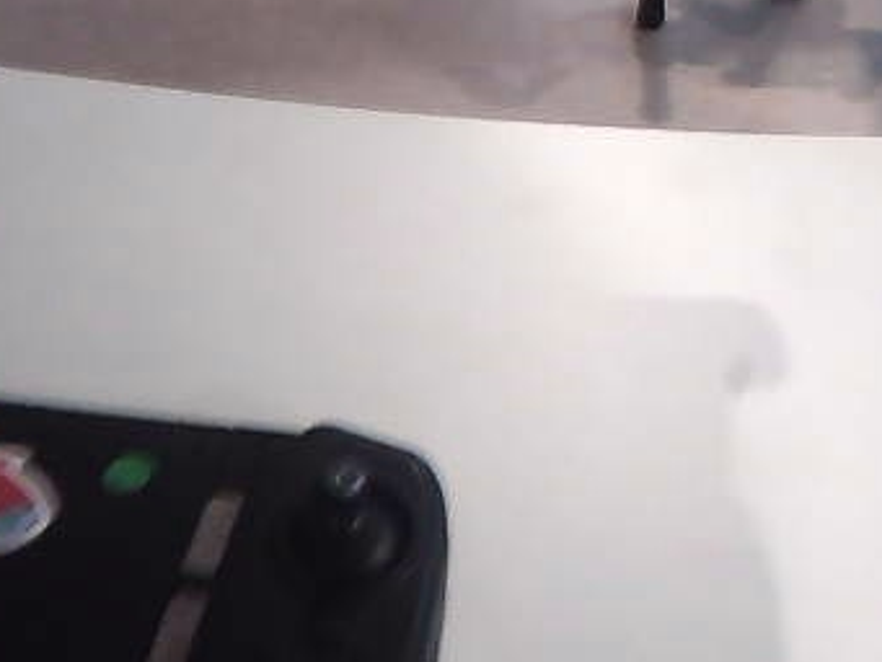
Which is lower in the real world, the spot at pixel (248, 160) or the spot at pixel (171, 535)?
The spot at pixel (248, 160)
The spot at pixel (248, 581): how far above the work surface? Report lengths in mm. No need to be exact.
37 mm
